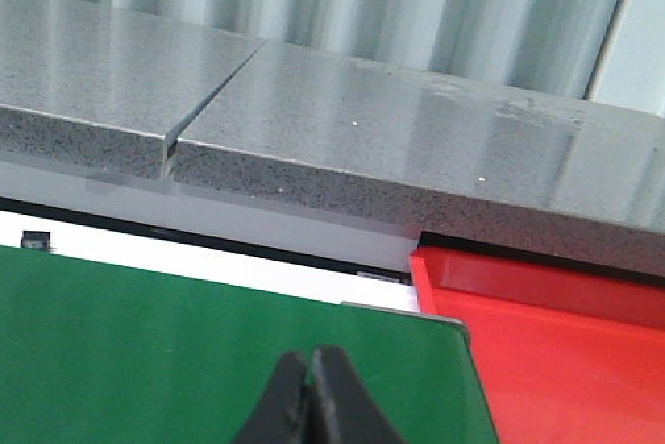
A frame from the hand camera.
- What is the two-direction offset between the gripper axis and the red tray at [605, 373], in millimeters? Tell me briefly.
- Move 219 mm to the right and 208 mm down.
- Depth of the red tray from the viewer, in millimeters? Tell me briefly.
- Around 492 mm.
